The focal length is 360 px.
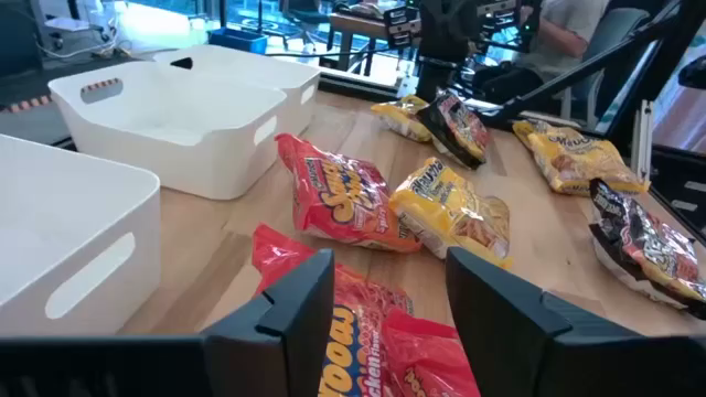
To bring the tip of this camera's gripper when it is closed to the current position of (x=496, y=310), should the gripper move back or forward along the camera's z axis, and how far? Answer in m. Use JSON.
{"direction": "back", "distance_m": 0.036}

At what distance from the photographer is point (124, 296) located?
21.8 cm

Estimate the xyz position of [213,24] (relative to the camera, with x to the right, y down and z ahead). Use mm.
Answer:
(-1517, -1884, 3768)

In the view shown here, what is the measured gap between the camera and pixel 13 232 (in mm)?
273

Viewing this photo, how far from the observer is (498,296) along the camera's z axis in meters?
0.073

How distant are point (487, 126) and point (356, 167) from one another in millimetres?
448

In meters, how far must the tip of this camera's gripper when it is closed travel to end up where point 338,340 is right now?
0.095

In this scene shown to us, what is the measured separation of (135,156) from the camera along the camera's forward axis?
340mm

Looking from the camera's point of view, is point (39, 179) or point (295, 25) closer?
point (39, 179)

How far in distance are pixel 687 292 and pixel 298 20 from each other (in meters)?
3.805

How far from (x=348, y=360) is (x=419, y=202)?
0.541ft

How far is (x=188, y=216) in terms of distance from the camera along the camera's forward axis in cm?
33.0

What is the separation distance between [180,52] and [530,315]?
0.576m

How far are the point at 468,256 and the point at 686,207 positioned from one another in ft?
2.919

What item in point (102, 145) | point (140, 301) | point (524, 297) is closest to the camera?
point (524, 297)

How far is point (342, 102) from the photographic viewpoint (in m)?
0.691

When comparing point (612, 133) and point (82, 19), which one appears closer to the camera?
point (612, 133)

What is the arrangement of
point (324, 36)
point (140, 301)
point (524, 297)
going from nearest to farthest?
point (524, 297), point (140, 301), point (324, 36)

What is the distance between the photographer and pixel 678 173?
0.693 metres

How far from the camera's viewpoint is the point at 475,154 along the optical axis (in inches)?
20.01

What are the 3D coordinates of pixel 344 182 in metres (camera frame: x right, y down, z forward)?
(-0.010, -0.017, 0.318)

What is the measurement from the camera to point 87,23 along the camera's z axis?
3.459 m

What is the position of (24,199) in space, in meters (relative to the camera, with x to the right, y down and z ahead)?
(-0.247, -0.002, 0.263)

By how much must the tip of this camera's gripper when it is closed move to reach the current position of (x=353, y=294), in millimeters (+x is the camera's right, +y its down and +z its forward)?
(-12, 39, 114)

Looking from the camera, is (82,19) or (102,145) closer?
(102,145)

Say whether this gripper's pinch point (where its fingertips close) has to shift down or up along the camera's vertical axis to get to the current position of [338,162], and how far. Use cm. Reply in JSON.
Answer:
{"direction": "up", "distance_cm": 5.7}

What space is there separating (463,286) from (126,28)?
15.983 feet
